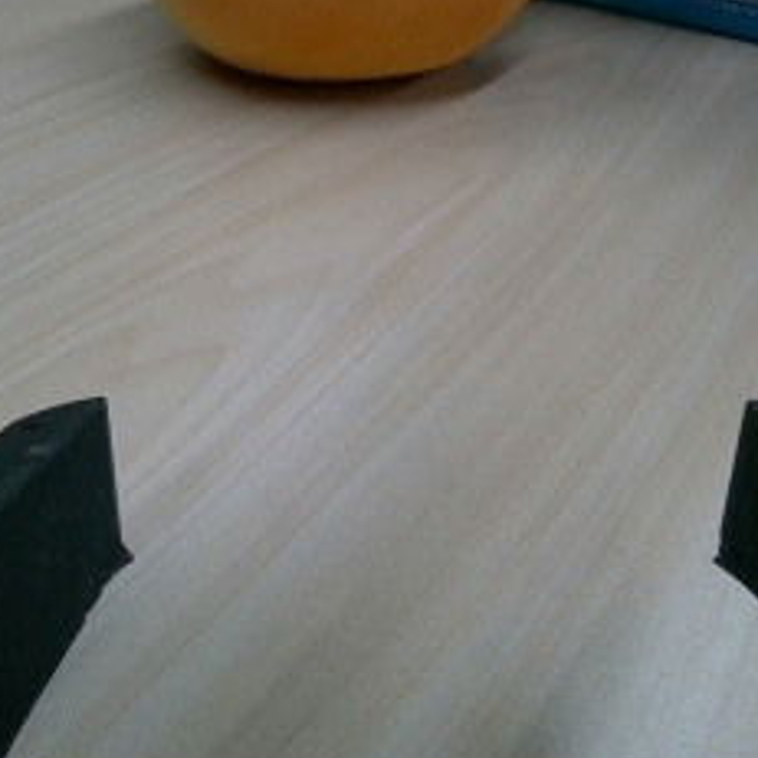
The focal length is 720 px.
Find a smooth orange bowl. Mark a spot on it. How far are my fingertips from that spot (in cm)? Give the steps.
Where the fingertips would meet: pixel (418, 431), depth ≈ 11.4 cm
Smooth orange bowl: pixel (306, 34), depth ≈ 23.1 cm
Ahead = object depth - fingertip depth = 23.1 - 11.4 = 11.7 cm
Right of the fingertips ≈ -2.6 cm
Down from the fingertips ≈ -12.2 cm
Distance = √(ahead² + right² + down²) = √(11.7² + (-2.6)² + (-12.2)²) = 17.1 cm
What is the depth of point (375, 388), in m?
0.174
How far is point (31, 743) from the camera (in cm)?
11.9
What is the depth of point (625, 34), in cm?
32.1
